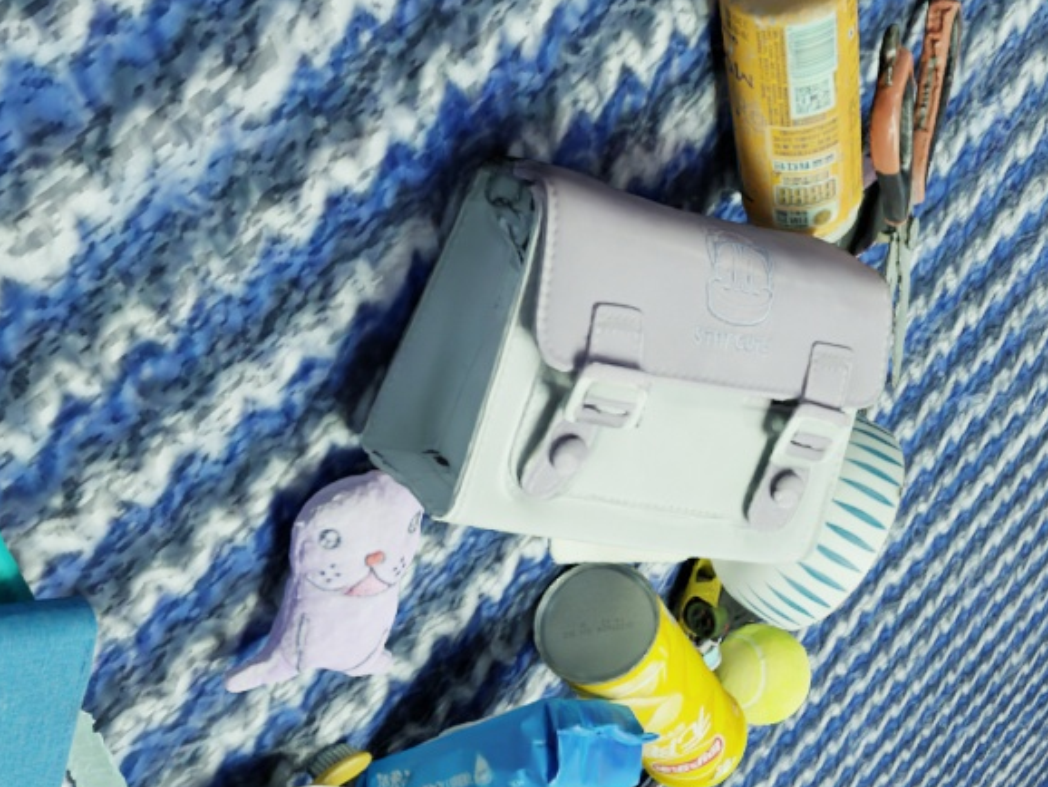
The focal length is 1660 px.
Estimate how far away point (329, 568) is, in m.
0.68
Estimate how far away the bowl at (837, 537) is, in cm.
84.2
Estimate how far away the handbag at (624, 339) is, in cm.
70.2
